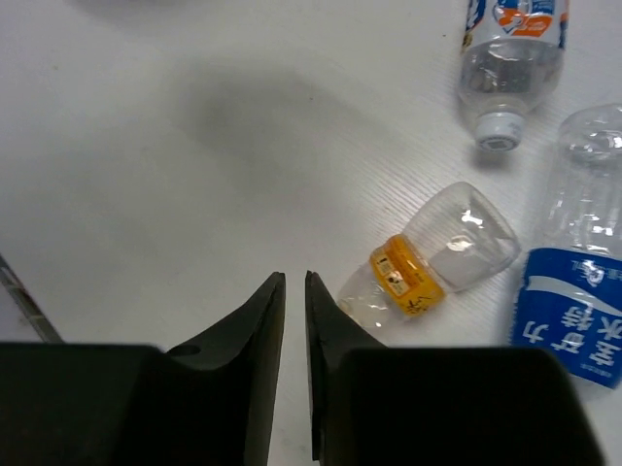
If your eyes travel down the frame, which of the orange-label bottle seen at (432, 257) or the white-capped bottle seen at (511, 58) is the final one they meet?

The orange-label bottle

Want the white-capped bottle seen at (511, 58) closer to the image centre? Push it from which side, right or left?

Right

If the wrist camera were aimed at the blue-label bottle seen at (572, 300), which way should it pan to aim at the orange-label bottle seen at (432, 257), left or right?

Left

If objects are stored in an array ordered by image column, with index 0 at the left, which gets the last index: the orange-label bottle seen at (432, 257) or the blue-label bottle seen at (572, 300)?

The blue-label bottle

